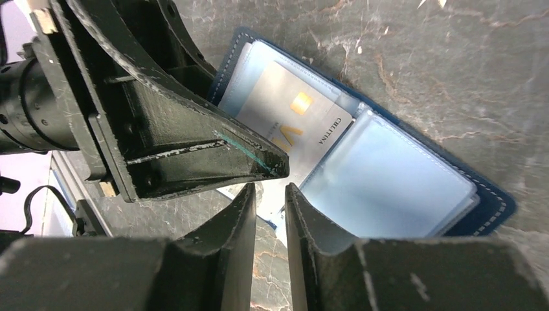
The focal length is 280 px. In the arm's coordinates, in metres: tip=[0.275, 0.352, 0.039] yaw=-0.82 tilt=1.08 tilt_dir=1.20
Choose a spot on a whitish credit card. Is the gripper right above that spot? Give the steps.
Whitish credit card: pixel (285, 116)
Going straight down, the gripper lands at: (305, 184)
Error right in the image ≈ 0.002 m
Error up in the image ≈ 0.039 m
Image right, in the arm's axes = (cos(yaw), sin(yaw)) = (cos(-0.82), sin(-0.82)) = (0.682, -0.731)
Image up, in the arm's axes = (-sin(yaw), cos(yaw)) = (0.731, 0.682)
Move = error right × image right + error up × image up = 0.002 × (0.682, -0.731) + 0.039 × (0.731, 0.682) = (0.030, 0.025) m
New position = tip + move = (0.275, 0.352) + (0.030, 0.025) = (0.305, 0.377) m
Length of the move = √(0.030² + 0.025²) = 0.039 m
Lined up (within 0.02 m)? 0.039 ≥ 0.02, so no
